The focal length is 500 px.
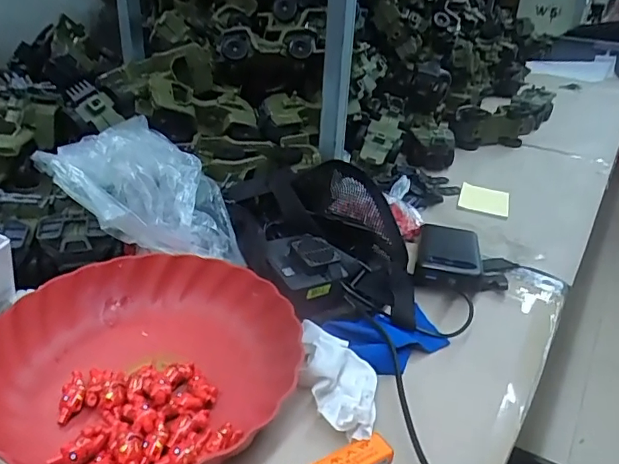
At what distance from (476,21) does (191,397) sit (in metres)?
1.312

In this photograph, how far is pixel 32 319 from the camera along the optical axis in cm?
43.4

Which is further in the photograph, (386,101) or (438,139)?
(386,101)

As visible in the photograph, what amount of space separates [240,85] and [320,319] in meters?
0.580

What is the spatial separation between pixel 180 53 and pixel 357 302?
1.771 feet

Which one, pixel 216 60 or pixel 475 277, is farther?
pixel 216 60

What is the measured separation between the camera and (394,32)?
1226 millimetres

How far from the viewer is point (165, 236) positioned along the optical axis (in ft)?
1.671

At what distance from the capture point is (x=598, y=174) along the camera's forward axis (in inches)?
39.87

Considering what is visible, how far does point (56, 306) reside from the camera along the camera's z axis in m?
0.456

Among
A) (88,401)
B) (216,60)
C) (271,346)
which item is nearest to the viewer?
(88,401)

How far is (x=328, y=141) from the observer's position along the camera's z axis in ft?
2.720

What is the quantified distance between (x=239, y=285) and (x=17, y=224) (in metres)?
0.245

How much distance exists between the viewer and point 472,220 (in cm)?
78.1

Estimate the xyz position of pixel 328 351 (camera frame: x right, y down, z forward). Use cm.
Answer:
(1.6, 10.1, 42.8)

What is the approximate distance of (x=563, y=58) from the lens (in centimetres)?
214.4

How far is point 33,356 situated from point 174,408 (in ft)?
0.455

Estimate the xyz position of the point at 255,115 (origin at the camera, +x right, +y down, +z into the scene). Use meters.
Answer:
(-0.094, -0.203, 0.872)

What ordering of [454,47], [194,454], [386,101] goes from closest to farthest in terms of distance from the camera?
[194,454], [386,101], [454,47]

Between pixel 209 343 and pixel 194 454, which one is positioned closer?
pixel 194 454

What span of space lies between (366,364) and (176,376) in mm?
161

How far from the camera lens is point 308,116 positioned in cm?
91.8

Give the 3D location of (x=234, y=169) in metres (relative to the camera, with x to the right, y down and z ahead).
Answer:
(-0.104, -0.087, 0.695)
